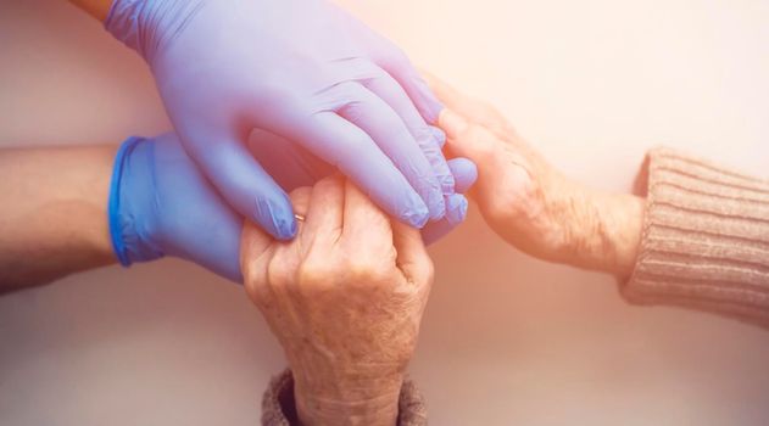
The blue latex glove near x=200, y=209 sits 22.6 inches from the camera.
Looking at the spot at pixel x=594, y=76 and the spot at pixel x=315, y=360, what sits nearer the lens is the spot at pixel x=315, y=360.
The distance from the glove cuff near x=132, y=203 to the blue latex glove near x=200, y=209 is 1.8 inches.
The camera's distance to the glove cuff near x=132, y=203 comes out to 23.2 inches.
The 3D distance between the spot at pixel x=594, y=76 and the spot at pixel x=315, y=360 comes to 10.6 inches.
